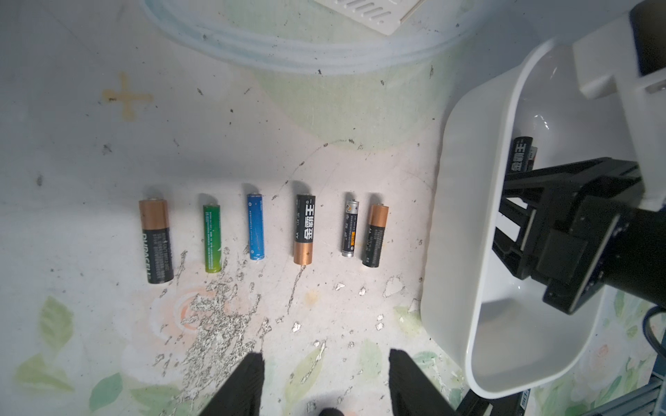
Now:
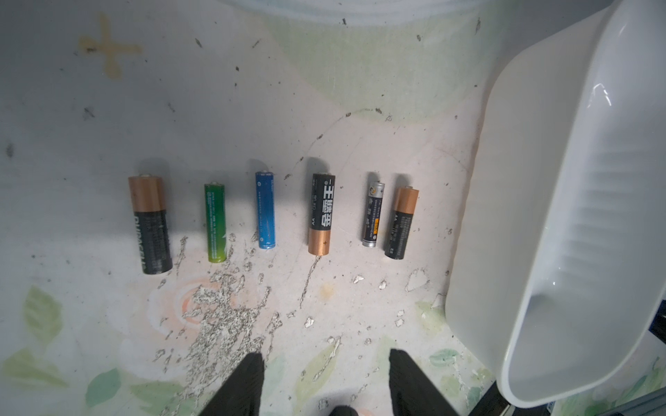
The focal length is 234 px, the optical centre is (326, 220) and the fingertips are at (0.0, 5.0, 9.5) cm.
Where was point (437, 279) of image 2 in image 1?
[412, 286]
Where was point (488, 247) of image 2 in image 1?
[449, 254]
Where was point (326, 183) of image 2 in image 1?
[307, 202]
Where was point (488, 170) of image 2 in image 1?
[447, 189]
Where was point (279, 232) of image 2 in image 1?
[268, 245]
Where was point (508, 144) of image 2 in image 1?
[460, 167]
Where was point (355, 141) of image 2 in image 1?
[332, 167]
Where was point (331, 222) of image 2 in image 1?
[313, 236]
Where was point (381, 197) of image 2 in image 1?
[356, 213]
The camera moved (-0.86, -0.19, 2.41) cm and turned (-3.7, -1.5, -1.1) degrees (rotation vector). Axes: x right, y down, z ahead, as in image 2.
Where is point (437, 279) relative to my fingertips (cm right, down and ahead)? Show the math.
Match in image 1: (412, 286)
Lens distortion: small
Corrected for the turn = (412, 286) rotated by (3.7, 1.5, 1.1) degrees = (416, 272)
Disparity in x = 416 - 437 = -21 px
Pixels from centre = 416 - 326 = 90 px
Depth = (focal length * move right - pixels from centre * move ahead) / disparity = (234 * (-0.86) - 90 * 2.41) / (-21) = (-201.24 - 216.9) / (-21) = -418.14 / (-21) = 19.9 cm
Right of the camera ~ 9.5 cm
Down from the camera ~ 4.7 cm
Offset = (right, down, depth) - fingertips = (9.5, 4.7, 19.9) - (0.0, 5.0, 9.5) = (9.5, -0.3, 10.4) cm
Between the fingers? no
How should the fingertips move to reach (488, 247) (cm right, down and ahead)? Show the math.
Match in image 1: (449, 254)
Lens distortion: small
Corrected for the turn = (449, 254) rotated by (3.7, 1.5, 1.1) degrees = (455, 241)
Disparity in x = 455 - 488 = -33 px
Pixels from centre = 455 - 326 = 129 px
Depth = (focal length * move right - pixels from centre * move ahead) / disparity = (234 * (-0.86) - 129 * 2.41) / (-33) = (-201.24 - 310.89) / (-33) = -512.13 / (-33) = 15.5 cm
Right of the camera = (x - centre x) * depth / focal length = (488 - 326) * 15.5 / 234 = 10.7 cm
Down from the camera = (y - centre y) * depth / focal length = (247 - 220) * 15.5 / 234 = 1.8 cm
Offset = (right, down, depth) - fingertips = (10.7, 1.8, 15.5) - (0.0, 5.0, 9.5) = (10.7, -3.2, 6.0) cm
Between the fingers? no
